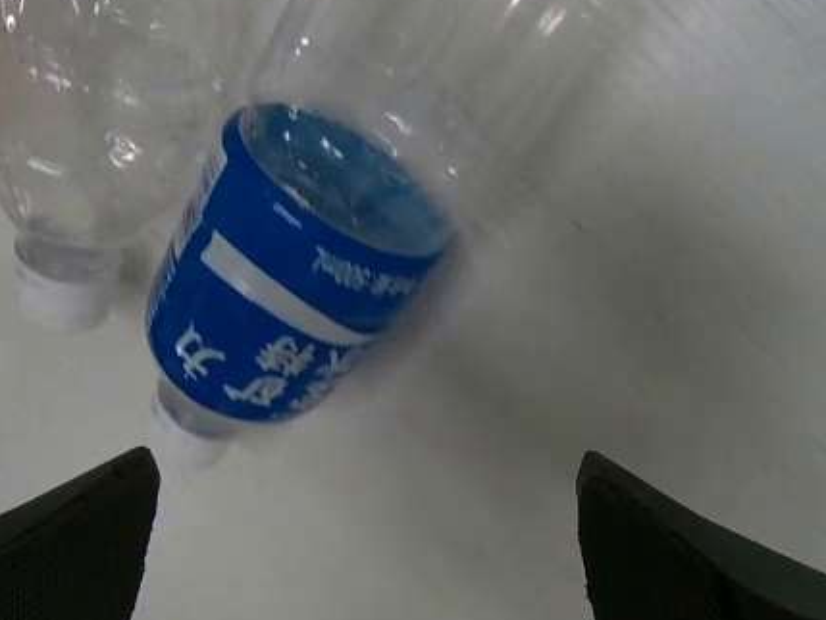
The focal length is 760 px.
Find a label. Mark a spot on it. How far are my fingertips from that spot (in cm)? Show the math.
Where the fingertips would meet: at (365, 467), depth ≈ 14.9 cm
Label: at (270, 303), depth ≈ 18.7 cm
Ahead = object depth - fingertip depth = 18.7 - 14.9 = 3.8 cm
Right of the fingertips ≈ -2.5 cm
Down from the fingertips ≈ -3.6 cm
Straight-line distance = sqrt(ahead^2 + right^2 + down^2) = sqrt(3.8^2 + (-2.5)^2 + (-3.6)^2) = 5.8 cm
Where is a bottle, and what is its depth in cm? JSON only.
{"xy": [424, 62], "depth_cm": 20.9}
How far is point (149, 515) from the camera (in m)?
0.144
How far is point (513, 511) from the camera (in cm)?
25.6
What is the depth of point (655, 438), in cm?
22.6
